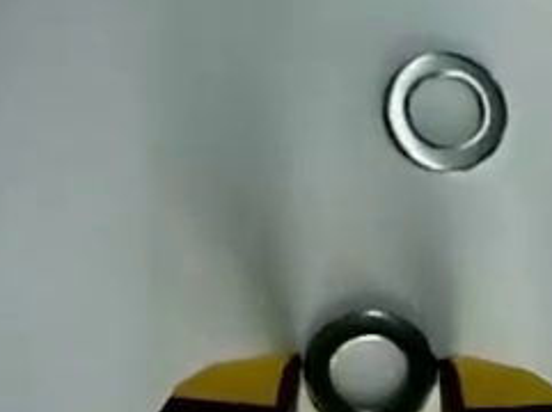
Does the silver washer seen at column 438, row 65 have a width larger than 7 cm? Return a boolean.
Answer: False
